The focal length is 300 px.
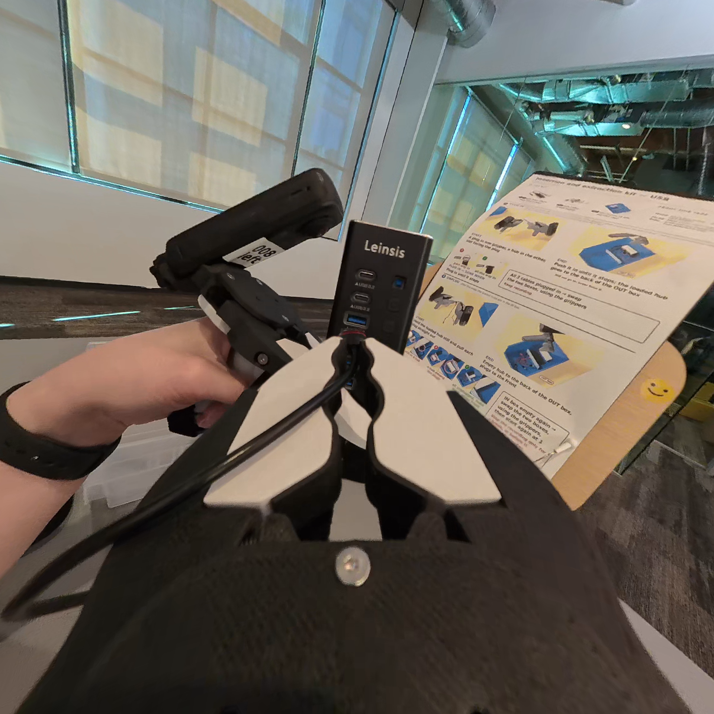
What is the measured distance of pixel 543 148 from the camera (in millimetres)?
4948

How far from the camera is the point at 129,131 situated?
204.1 cm

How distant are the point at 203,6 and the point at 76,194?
58.99 inches

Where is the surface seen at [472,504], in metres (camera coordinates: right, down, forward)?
(0.025, 0.031, 0.064)

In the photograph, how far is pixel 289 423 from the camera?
0.265 feet

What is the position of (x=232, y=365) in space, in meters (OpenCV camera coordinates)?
(-0.077, 0.005, 0.186)

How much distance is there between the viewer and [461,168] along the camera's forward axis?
13.965ft

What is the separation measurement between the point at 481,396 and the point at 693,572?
7.115 ft

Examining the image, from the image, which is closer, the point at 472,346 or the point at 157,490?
the point at 157,490

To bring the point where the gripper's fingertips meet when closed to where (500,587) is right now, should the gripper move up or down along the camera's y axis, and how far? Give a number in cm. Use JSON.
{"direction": "down", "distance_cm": 4.3}

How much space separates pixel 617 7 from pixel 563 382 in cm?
309.8

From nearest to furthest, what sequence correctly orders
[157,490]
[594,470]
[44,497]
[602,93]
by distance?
[157,490] < [44,497] < [594,470] < [602,93]

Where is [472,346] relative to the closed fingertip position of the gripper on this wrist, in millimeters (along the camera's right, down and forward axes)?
(165, -8, 277)

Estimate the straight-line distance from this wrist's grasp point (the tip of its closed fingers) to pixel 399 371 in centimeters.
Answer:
4.5

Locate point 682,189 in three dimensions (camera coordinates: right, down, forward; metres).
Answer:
(5.009, -2.578, 4.609)

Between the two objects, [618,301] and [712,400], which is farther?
[712,400]

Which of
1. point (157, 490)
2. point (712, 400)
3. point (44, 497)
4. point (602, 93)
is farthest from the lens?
point (712, 400)

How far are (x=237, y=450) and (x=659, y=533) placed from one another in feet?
8.517

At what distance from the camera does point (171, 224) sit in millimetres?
2385

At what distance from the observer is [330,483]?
0.072 m

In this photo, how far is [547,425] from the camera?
35.0 cm

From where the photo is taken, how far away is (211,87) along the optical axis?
2197mm

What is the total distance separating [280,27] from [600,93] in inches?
109.57

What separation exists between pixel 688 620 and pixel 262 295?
2134mm

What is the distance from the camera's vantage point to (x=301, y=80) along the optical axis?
2.524 metres

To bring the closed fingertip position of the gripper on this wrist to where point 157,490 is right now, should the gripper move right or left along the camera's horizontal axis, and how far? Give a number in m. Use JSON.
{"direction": "left", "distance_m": 0.043}

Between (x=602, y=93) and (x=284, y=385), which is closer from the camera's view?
(x=284, y=385)
